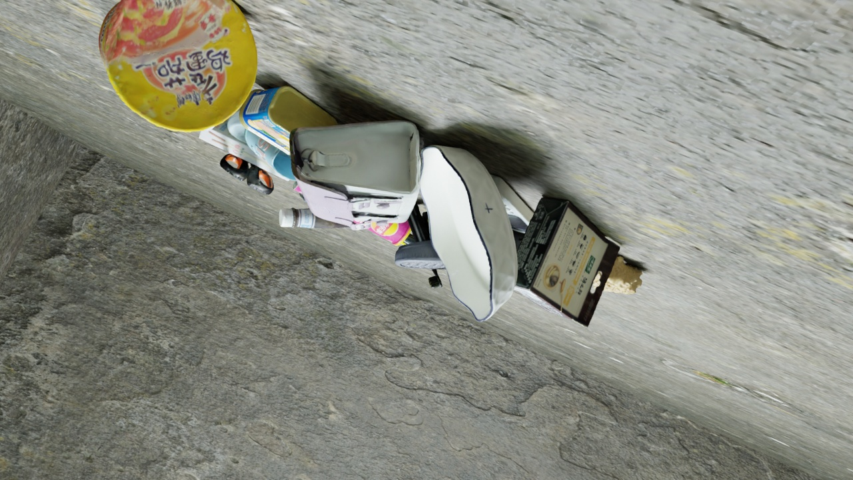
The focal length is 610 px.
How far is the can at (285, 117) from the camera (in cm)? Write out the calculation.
Edges: (239, 111), (336, 124)
True size across the view ≈ 12.5 cm
Size in pixels = √((336 − 239)² + (124 − 111)²) = 98 px
Depth = focal length × true size / size in pixels = 610 × 12.5 / 98 = 77.8 cm
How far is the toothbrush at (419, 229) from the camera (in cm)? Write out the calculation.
Edges: (414, 207), (435, 287)
True size across the view ≈ 12.9 cm
Size in pixels = √((435 − 414)² + (287 − 207)²) = 83 px
Depth = focal length × true size / size in pixels = 610 × 12.9 / 83 = 94.8 cm
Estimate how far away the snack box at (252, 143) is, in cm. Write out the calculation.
Edges: (200, 133), (295, 178)
True size across the view ≈ 17.4 cm
Size in pixels = √((295 − 200)² + (178 − 133)²) = 105 px
Depth = focal length × true size / size in pixels = 610 × 17.4 / 105 = 101.1 cm
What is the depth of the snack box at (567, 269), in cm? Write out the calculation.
Edges: (581, 212), (539, 304)
True size across the view ≈ 12.1 cm
Size in pixels = √((581 − 539)² + (304 − 212)²) = 101 px
Depth = focal length × true size / size in pixels = 610 × 12.1 / 101 = 73.1 cm
